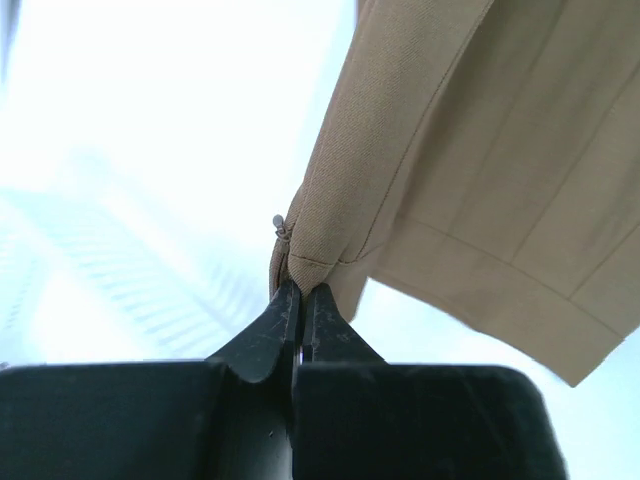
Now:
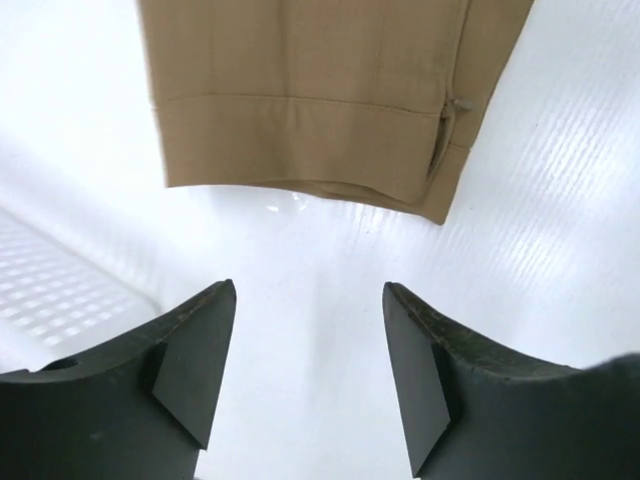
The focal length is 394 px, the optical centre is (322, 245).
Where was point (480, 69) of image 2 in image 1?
out of view
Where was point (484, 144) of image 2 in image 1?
out of view
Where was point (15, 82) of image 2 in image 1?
[237, 172]
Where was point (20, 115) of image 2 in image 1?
[226, 200]
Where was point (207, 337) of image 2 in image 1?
on the gripper
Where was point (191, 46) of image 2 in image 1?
[460, 210]
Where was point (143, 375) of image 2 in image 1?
on the gripper
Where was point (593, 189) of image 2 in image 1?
out of view
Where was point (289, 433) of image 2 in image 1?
out of view
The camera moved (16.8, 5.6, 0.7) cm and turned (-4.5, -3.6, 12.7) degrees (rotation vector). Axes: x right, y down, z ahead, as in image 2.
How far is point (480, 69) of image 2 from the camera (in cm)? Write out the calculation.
Same point in image 1: out of view, so can't triangulate
Estimated depth ~ 18.7 cm
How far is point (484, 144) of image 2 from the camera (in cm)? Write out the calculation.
Same point in image 1: out of view, so can't triangulate
Estimated depth ~ 20.2 cm
